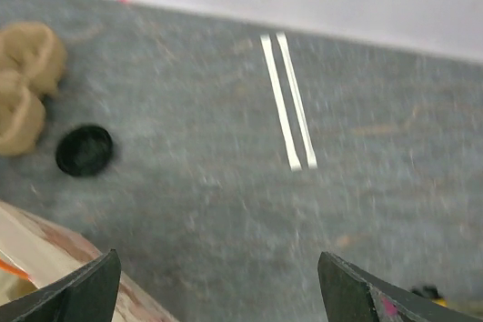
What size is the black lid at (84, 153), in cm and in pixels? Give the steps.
Physical size ~ 8.2 cm
Edge pixels: (84, 125), (84, 176)
Size in pixels = 176 - 125 = 51 px
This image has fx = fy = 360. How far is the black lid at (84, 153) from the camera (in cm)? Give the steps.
Depth = focal length * physical size / size in pixels = 360 * 8.2 / 51 = 57.9 cm
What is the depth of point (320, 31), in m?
0.59
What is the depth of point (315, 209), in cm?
49.6
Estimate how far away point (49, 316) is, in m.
0.09
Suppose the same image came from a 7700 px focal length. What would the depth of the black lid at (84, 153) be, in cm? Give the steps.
Depth = focal length * physical size / size in pixels = 7700 * 8.2 / 51 = 1238.0 cm
